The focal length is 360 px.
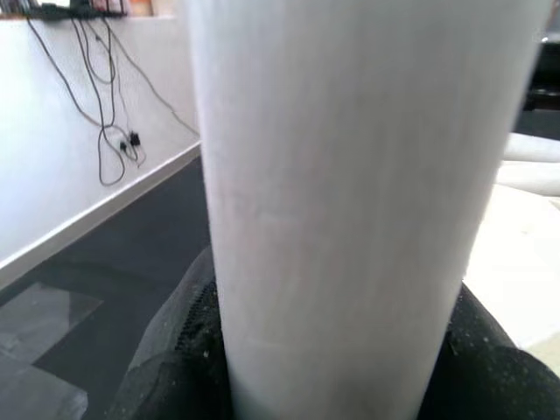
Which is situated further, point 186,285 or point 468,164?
point 186,285

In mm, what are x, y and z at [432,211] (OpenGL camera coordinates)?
(21, 0, -48)

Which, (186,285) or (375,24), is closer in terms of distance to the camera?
(375,24)

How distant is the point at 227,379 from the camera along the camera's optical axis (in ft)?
0.201

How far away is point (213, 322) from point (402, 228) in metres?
0.035

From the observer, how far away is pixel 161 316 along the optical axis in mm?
68

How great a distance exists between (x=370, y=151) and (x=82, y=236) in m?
0.266

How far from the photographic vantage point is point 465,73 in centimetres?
4.1

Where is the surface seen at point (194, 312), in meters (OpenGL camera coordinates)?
(-0.015, -0.018, -0.061)

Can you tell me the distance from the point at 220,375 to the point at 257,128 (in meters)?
0.042

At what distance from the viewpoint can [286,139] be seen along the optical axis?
46mm

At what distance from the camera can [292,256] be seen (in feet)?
0.171

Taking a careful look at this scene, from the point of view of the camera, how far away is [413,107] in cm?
4.2

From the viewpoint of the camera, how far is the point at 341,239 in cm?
5.0

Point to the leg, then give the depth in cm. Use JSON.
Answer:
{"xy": [350, 201], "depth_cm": 4.8}

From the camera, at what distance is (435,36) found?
39 mm
